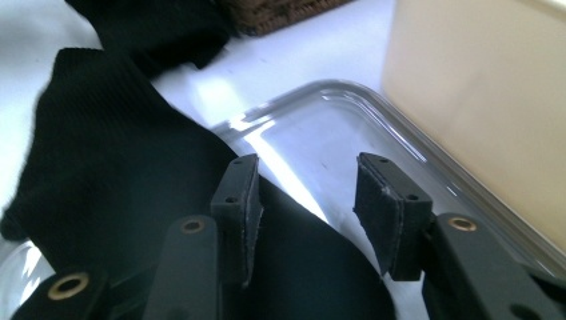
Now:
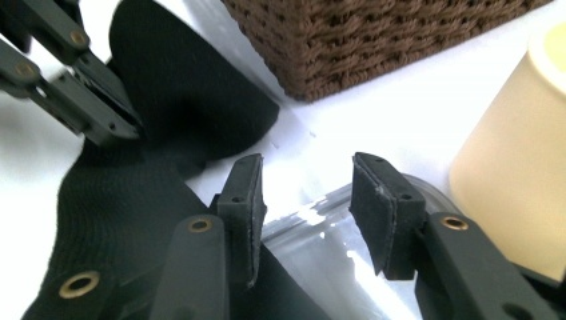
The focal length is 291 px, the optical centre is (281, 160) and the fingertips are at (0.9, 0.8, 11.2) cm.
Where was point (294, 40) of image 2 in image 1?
out of view
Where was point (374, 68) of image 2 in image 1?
[318, 3]
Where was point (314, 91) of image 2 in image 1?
[263, 23]
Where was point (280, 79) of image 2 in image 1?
[233, 15]
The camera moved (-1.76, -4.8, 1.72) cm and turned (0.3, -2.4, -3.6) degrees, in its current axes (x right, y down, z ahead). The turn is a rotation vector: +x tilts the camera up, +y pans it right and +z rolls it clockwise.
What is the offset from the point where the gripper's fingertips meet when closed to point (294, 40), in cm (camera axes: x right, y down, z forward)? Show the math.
Match in image 1: out of view, so can't triangulate
Estimated depth ≈ 14.6 cm
Right of the camera = (x − centre x) × depth ÷ focal length = (294 − 281) × 14.6 ÷ 291 = 0.7 cm
Down from the camera = (y − centre y) × depth ÷ focal length = (40 − 160) × 14.6 ÷ 291 = -6.0 cm
Offset = (right, down, depth) − fingertips = (0.7, -6.0, 14.6) − (0.9, 0.8, 11.2) = (-0.2, -6.8, 3.4) cm
Between the fingers? no
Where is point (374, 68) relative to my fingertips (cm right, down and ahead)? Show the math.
Match in image 1: (318, 3)
Lens distortion: small
Corrected for the turn = (318, 3) rotated by (-0.3, 2.4, 3.6) degrees = (340, 7)
Shift in y = 7 − 68 = -61 px
Pixels from centre = 7 − 160 = -153 px
Depth = (focal length × move down − pixels from centre × move ahead) ÷ shift = (291 × (-4.8) − (-153) × 1.72) ÷ (-61) = (-1396.8 − (-263.16)) ÷ (-61) = -1133.64 ÷ (-61) = 18.6 cm
Right of the camera = (x − centre x) × depth ÷ focal length = (374 − 281) × 18.6 ÷ 291 = 5.9 cm
Down from the camera = (y − centre y) × depth ÷ focal length = (68 − 160) × 18.6 ÷ 291 = -5.9 cm
Offset = (right, down, depth) − fingertips = (5.9, -5.9, 18.6) − (0.9, 0.8, 11.2) = (5.0, -6.7, 7.4) cm
Between the fingers? no
